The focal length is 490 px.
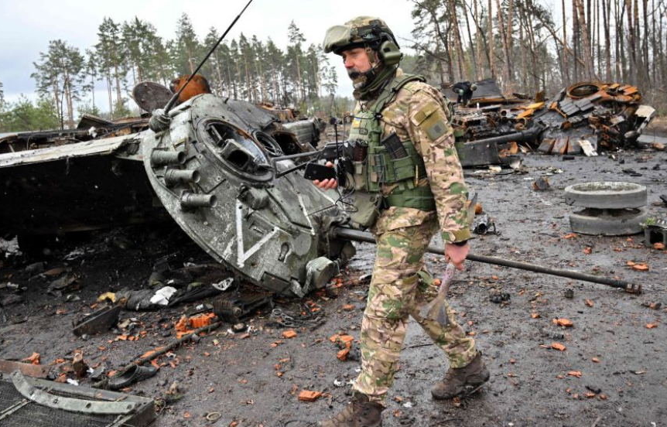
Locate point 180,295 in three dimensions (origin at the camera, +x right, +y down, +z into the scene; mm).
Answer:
(-1684, 908, 5417)

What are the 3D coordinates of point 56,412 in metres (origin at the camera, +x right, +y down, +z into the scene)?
(-1.82, 1.31, 3.25)

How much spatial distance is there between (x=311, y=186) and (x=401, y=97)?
3.43 metres

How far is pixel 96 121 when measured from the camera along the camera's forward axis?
28.4ft

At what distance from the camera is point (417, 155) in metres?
2.71

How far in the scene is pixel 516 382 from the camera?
331 cm

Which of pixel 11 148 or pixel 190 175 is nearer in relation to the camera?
pixel 190 175

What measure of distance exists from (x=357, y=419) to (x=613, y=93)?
15178mm

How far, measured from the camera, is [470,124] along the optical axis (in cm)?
1486

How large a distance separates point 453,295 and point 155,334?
2.97m

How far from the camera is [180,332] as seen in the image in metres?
4.70

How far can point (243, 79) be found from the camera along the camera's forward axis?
168 ft

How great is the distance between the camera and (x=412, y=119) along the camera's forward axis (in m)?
2.61

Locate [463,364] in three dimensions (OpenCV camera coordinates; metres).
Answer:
(0.83, 0.96, 3.12)

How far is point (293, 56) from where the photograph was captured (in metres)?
52.5

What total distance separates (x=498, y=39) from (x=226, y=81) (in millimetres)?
26799

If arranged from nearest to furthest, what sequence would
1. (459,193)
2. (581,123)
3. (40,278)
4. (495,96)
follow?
(459,193), (40,278), (581,123), (495,96)

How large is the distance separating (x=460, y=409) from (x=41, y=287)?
19.2ft

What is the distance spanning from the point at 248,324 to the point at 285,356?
0.81 m

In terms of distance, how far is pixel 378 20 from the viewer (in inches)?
109

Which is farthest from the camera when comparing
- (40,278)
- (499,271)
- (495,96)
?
(495,96)

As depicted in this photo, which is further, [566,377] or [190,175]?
[190,175]
